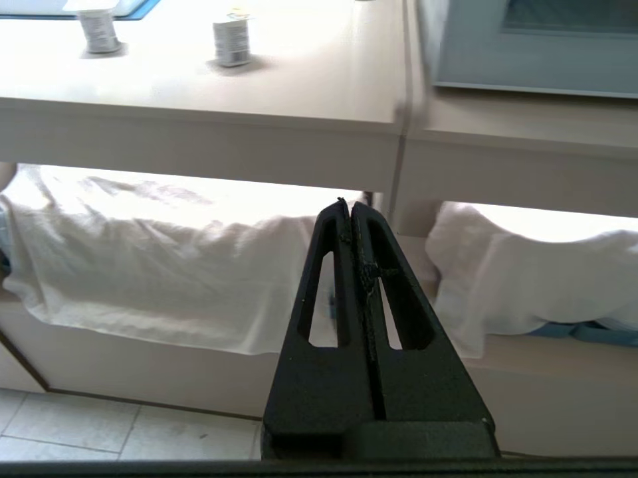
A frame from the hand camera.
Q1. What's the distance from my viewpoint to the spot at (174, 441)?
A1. ~110.6 centimeters

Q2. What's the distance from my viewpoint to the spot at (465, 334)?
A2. ~83.8 centimeters

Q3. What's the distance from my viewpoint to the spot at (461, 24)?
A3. ~47.8 centimeters

